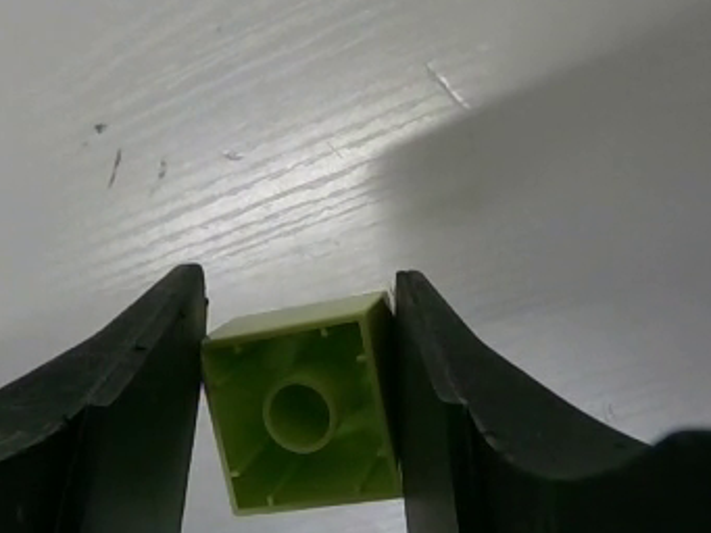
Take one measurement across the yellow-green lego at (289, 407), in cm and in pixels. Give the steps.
Physical span ≈ 2.9 cm
Opposite edges: (212, 418), (382, 395)
Span in pixels = √((382 − 212)² + (418 − 395)²) = 172 px
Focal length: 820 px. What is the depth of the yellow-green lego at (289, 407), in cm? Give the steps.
Distance from the camera = focal length × physical span ÷ span in pixels = 820 × 2.9 ÷ 172 = 13.8 cm
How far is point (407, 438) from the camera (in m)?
0.114
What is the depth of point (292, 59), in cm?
20.0
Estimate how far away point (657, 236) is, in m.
0.180
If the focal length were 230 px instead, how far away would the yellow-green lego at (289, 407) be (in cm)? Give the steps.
Distance from the camera = focal length × physical span ÷ span in pixels = 230 × 2.9 ÷ 172 = 3.9 cm
